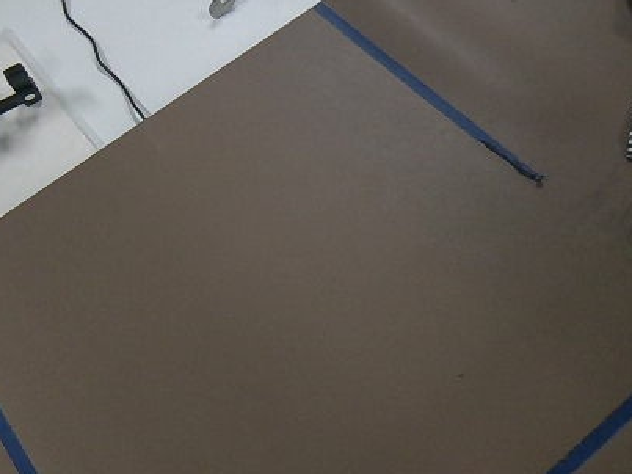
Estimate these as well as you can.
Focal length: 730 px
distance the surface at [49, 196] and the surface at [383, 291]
Estimated: 27.6 cm.
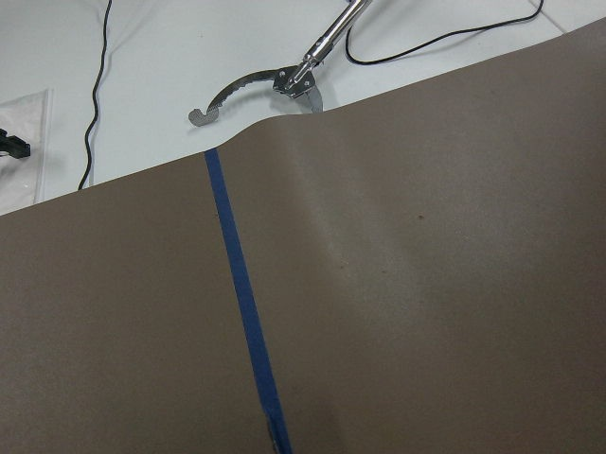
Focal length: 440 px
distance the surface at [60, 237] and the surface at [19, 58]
Estimated: 47.8 cm.
